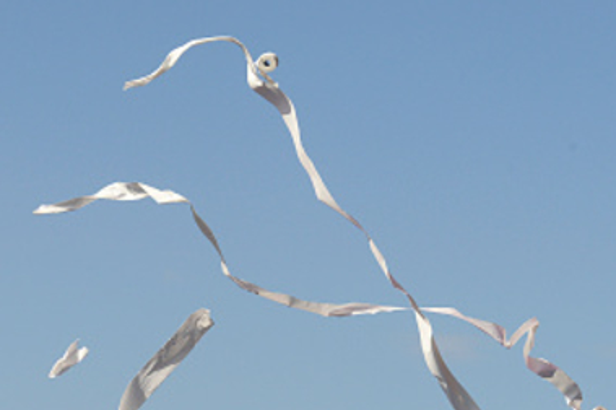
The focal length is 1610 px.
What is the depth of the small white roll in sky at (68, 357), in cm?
763.3
